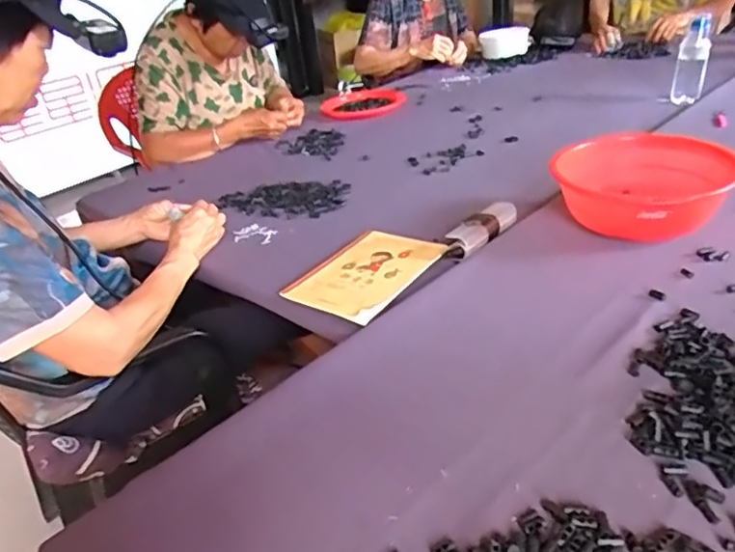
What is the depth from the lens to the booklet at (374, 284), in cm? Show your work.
Edge pixels: (280, 295), (448, 246)
True size parallel to the image plane ≈ 24.6 cm
Size in the image = √((448 − 280)² + (295 − 246)²) = 175 px
Focal length ≈ 590 px
Distance = focal length × true size ÷ size in the image = 590 × 24.6 ÷ 175 = 82.9 cm
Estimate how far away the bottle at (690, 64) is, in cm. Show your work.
Edge pixels: (701, 14), (683, 104)
True size parallel to the image plane ≈ 20.9 cm
Size in the image = √((701 − 683)² + (104 − 14)²) = 92 px
Distance = focal length × true size ÷ size in the image = 590 × 20.9 ÷ 92 = 134.0 cm
